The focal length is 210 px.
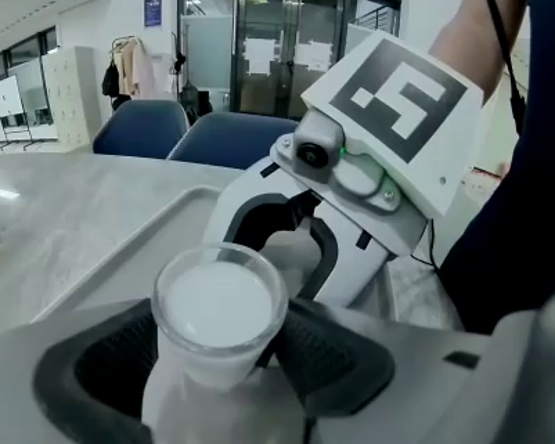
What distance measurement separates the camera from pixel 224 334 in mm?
67

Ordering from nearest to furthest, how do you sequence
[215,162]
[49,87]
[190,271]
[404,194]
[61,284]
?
[190,271] < [404,194] < [61,284] < [215,162] < [49,87]

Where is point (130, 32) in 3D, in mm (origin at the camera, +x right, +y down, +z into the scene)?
(-2051, -2943, 1894)

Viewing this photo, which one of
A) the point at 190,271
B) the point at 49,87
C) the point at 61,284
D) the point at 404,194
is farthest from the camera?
the point at 49,87

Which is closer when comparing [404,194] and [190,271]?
[190,271]

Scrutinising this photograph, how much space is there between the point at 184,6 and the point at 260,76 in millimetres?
1719

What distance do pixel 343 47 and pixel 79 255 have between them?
400.3 centimetres

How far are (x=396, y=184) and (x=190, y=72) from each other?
148.99 inches

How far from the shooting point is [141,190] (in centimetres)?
29.9

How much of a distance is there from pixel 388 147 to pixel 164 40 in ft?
11.615

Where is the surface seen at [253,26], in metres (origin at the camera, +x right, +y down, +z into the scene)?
(-0.166, -2.950, 2.420)

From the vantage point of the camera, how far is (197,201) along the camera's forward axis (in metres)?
0.270

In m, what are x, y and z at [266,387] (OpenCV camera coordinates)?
(-0.001, 0.120, 0.134)

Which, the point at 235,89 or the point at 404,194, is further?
the point at 235,89

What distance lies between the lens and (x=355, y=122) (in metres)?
0.103

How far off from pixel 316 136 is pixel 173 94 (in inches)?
132.09

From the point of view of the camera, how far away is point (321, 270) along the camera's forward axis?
0.122 meters

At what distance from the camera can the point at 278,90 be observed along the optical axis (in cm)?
307.6

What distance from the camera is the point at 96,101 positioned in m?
2.337

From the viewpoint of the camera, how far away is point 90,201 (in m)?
0.247

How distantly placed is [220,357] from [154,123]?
2.593 feet

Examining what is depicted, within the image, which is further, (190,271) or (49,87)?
(49,87)

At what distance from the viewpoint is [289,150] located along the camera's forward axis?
5.15 inches
